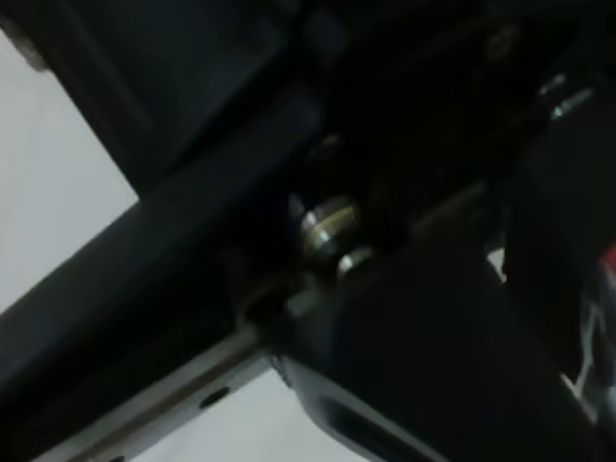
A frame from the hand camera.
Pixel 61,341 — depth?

Roughly 125 mm from the viewpoint.

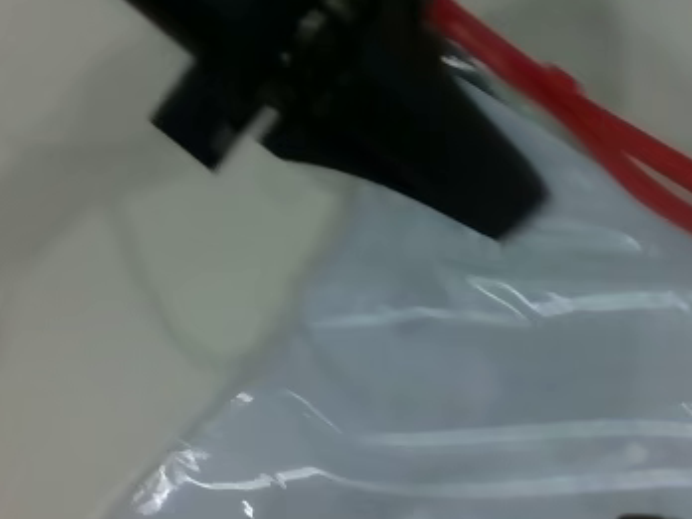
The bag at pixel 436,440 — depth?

Roughly 345 mm from the viewpoint.

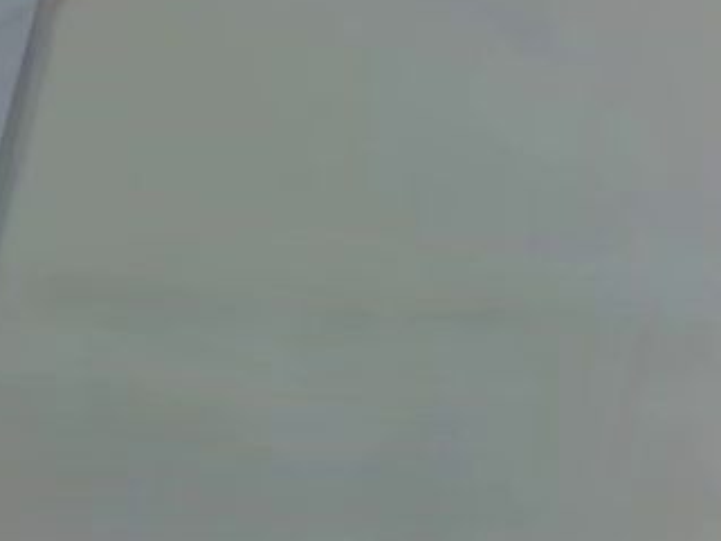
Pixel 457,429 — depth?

Roughly 518 mm from the viewpoint.

